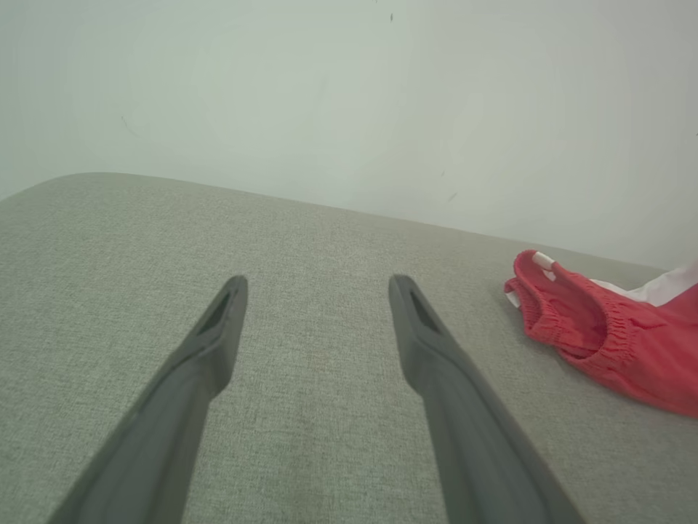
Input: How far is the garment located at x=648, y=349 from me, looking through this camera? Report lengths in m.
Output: I'd estimate 0.246 m.
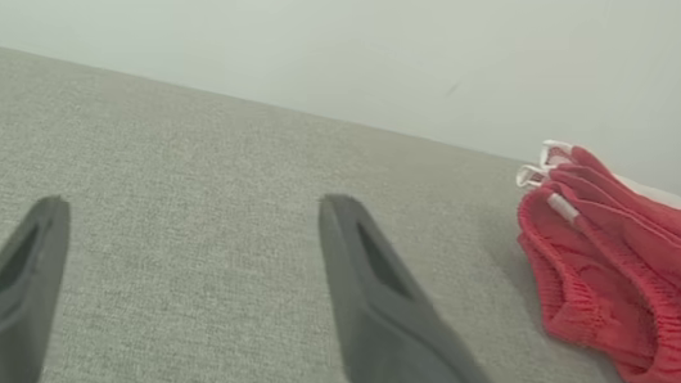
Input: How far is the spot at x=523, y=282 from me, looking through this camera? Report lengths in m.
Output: I'd estimate 0.365 m.
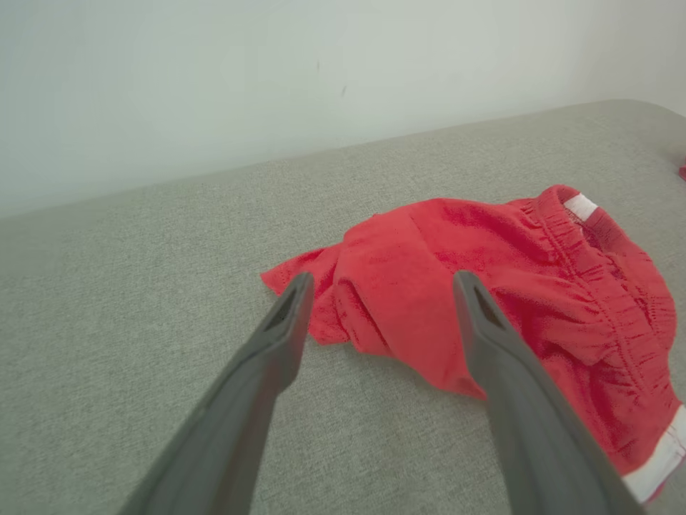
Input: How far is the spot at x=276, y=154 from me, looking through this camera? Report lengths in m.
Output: I'd estimate 0.538 m.
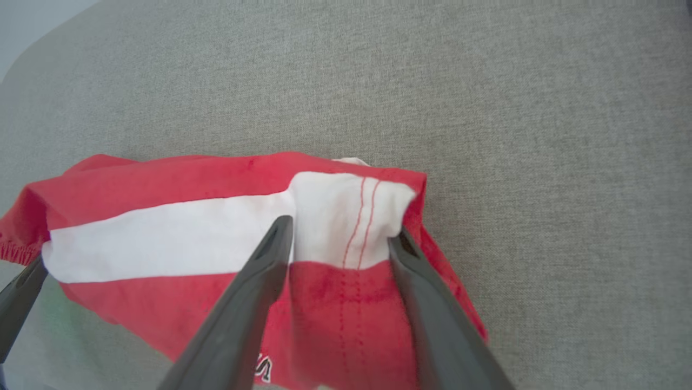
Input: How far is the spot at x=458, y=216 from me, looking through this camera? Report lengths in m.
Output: I'd estimate 0.134 m.
